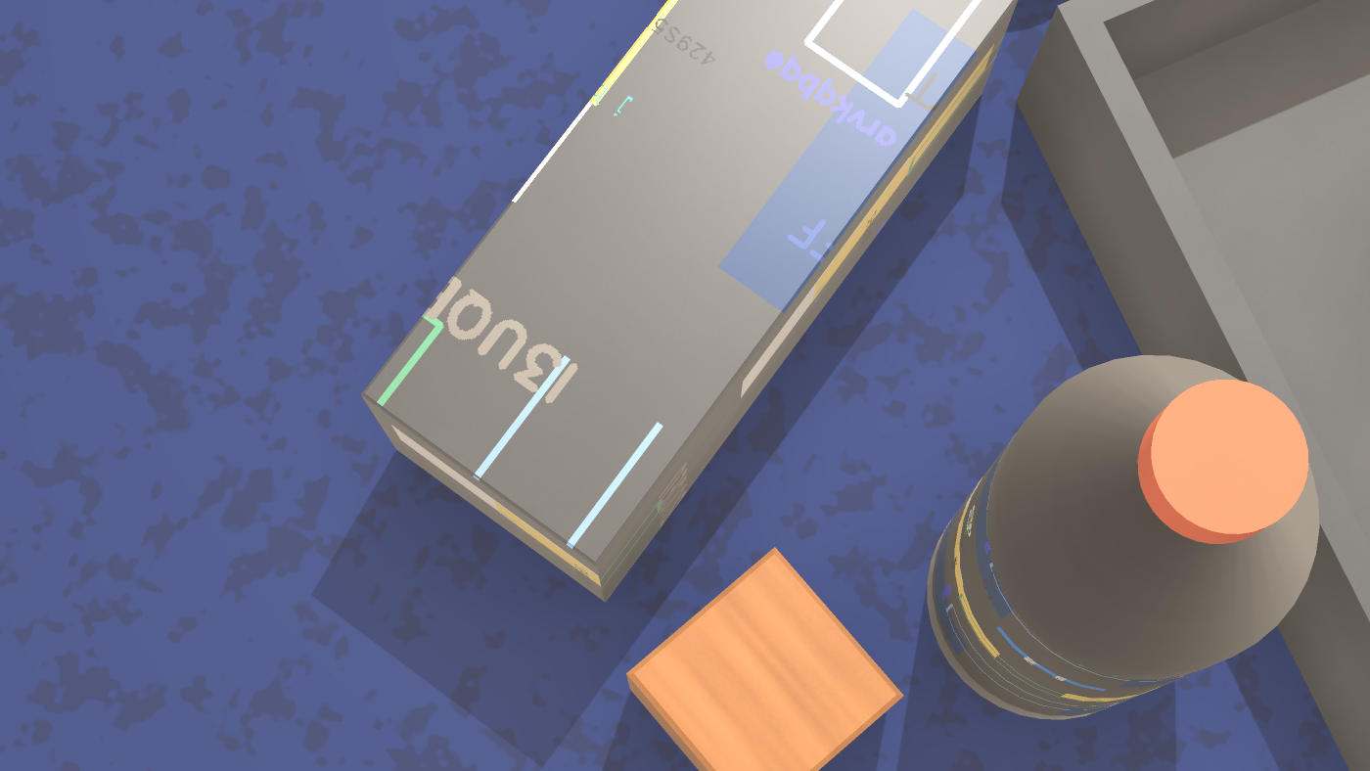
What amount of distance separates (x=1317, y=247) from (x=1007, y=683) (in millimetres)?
170

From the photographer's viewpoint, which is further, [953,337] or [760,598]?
[953,337]

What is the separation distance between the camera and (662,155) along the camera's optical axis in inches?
23.23

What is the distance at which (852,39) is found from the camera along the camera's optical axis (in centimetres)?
59.7

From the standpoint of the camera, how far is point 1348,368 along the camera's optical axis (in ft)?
2.14

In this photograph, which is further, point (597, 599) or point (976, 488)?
point (597, 599)

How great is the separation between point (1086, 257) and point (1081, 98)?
6.5 centimetres

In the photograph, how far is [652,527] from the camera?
0.63 m

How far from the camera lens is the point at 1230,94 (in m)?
0.67

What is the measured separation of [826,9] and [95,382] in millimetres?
235

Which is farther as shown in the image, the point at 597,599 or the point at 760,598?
the point at 597,599

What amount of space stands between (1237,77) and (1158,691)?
183 millimetres

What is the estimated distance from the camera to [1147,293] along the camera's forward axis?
628mm

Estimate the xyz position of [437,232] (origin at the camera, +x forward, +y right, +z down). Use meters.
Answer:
(0.664, -0.072, -0.045)

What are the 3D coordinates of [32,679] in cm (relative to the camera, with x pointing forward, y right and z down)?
(63.6, -18.2, 8.2)

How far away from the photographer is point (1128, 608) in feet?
1.56

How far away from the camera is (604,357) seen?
578 mm

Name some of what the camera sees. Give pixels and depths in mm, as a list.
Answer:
- bottle [1125, 538]: 462 mm
